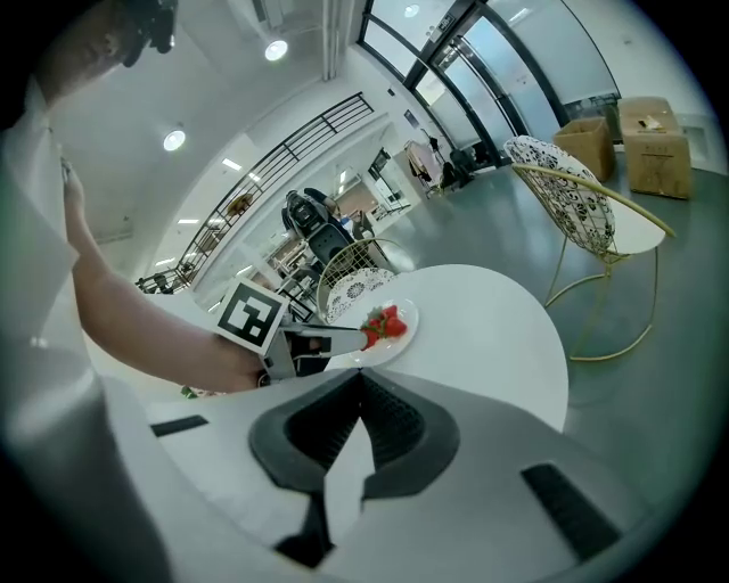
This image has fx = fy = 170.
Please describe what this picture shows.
A fisheye view from a gripper shows a round white table holding a plate of red items, with a person's arm and a second gripper bearing a black and white marker at the left, and wire-framed chairs and cardboard boxes in a bright indoor space.
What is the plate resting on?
The round white table
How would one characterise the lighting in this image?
Bright indoor lighting
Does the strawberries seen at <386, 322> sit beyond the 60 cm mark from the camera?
no
